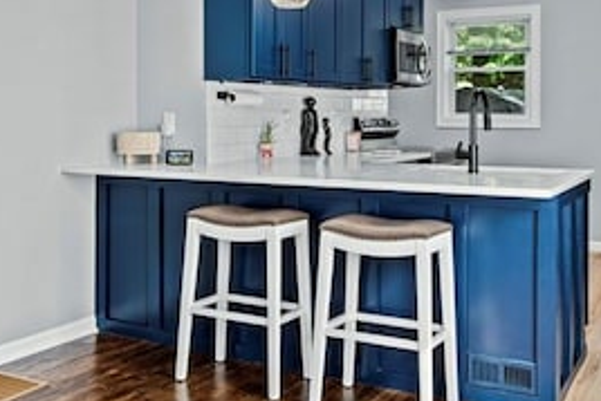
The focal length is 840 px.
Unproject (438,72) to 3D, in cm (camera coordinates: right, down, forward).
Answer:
(126, -117, 762)

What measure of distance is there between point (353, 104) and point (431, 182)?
3.24 meters

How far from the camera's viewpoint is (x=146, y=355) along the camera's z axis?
4.22m

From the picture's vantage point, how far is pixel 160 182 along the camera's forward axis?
14.2 feet

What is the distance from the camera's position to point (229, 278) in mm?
4193

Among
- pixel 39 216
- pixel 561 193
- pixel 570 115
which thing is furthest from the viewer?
pixel 570 115

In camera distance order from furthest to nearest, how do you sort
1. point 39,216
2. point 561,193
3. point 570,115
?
point 570,115 > point 39,216 > point 561,193

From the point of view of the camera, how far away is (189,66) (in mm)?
4654

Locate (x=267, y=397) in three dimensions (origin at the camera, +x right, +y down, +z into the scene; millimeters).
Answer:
(-136, 810, 3604)

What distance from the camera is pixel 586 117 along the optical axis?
7.02 meters

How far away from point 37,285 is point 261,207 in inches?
47.5

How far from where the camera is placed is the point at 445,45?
24.9 feet

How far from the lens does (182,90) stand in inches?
184

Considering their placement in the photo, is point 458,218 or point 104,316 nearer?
point 458,218

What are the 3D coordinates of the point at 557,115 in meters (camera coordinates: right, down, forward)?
(2.17, -0.73, 7.14)

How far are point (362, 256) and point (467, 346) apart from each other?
22.4 inches

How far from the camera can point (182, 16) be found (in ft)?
15.2

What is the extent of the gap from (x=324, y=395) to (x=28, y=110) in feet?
6.45

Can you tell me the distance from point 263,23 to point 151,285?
1.55 meters

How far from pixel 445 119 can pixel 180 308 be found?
4313 millimetres

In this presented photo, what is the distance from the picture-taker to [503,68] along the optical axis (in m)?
7.37

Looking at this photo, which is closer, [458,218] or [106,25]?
[458,218]

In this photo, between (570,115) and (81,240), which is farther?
(570,115)
